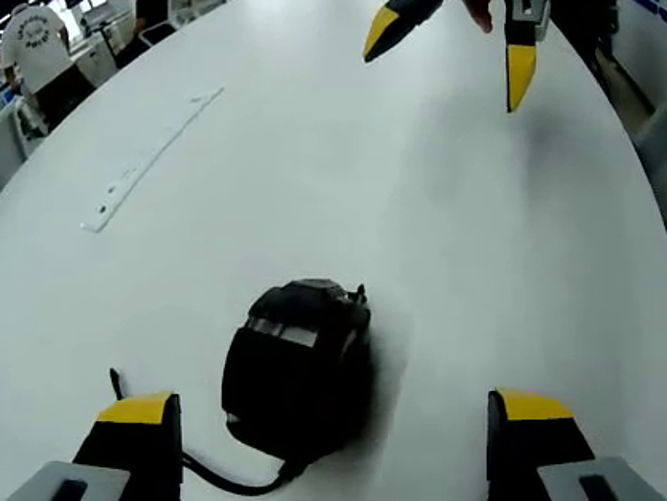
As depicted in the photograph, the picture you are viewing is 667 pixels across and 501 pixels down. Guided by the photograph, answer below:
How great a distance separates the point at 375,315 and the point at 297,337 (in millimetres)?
96

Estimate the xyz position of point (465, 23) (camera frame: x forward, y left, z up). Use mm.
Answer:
(494, -243, 422)

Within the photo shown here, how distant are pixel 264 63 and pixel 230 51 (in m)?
0.156

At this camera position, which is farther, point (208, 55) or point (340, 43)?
point (208, 55)

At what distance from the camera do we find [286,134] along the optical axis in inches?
13.91

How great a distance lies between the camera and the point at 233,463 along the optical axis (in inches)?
6.88

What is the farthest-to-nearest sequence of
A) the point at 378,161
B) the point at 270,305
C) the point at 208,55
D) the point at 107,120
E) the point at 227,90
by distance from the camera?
1. the point at 208,55
2. the point at 107,120
3. the point at 227,90
4. the point at 378,161
5. the point at 270,305

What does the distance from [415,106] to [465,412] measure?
12.14 inches

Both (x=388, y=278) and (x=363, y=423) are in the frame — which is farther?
(x=388, y=278)

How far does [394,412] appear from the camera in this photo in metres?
0.179

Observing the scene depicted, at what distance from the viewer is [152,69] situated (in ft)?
2.215

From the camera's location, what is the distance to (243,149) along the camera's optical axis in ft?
1.164

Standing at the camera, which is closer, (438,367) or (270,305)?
(270,305)

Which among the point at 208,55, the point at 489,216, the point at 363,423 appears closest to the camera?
the point at 363,423

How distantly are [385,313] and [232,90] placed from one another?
0.418m

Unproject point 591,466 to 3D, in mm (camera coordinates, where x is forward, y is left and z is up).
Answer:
(52, -62, -55)

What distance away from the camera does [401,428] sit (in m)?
0.172

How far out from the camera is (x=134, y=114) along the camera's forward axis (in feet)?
1.680

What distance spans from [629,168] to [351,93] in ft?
1.091

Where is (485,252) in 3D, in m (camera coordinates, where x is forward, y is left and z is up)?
(0.225, -0.108, -0.003)

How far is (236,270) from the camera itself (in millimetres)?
259

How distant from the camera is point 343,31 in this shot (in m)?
0.535

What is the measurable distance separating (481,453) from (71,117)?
1058 mm
